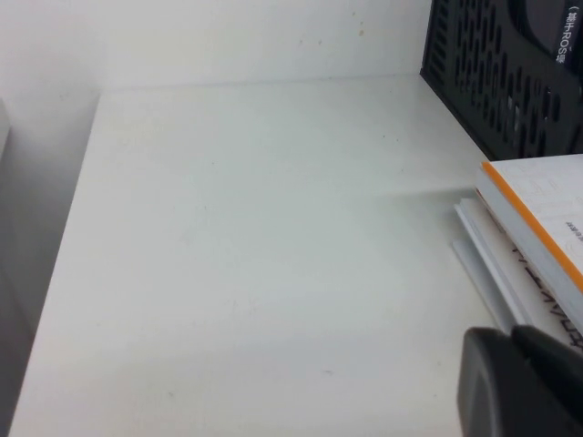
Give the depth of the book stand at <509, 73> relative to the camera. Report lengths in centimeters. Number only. 44.5
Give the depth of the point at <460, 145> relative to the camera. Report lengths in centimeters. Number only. 50.4
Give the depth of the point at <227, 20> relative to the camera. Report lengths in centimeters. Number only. 55.4
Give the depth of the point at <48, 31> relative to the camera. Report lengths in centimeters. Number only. 53.7
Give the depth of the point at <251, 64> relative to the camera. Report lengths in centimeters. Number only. 58.6
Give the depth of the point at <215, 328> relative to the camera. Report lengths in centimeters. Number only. 33.4
